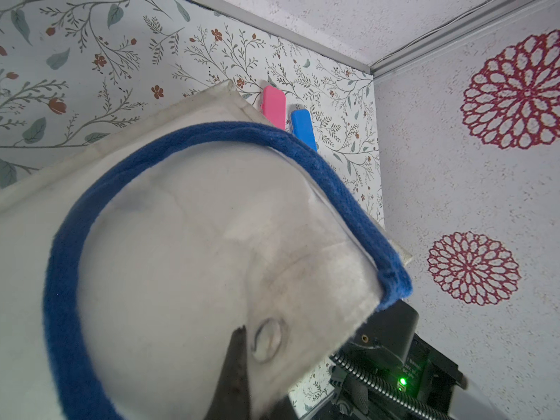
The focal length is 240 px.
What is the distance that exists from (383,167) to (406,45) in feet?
0.95

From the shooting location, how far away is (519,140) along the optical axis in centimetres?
55.5

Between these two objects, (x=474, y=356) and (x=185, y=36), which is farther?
(x=474, y=356)

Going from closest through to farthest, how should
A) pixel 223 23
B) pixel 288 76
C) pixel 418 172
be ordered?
pixel 223 23
pixel 288 76
pixel 418 172

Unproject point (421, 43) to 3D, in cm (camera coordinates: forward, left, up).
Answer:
(62.9, -34.9, 39.1)

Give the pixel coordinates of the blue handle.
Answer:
(61, 291)

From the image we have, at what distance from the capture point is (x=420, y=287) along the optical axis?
2.372ft

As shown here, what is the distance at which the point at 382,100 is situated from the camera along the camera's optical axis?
27.96 inches

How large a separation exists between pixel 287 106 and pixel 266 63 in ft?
0.26

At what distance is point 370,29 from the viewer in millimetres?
551

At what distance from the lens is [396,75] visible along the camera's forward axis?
712mm

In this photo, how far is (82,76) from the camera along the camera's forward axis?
248 millimetres

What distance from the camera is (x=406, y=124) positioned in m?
0.71

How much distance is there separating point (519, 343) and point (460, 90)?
0.56 meters

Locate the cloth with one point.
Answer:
[188, 236]

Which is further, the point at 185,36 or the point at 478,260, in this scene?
the point at 478,260

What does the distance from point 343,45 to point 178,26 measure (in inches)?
16.24

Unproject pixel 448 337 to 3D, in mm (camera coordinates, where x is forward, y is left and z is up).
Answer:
(683, -445, -319)

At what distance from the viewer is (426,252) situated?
70.3cm
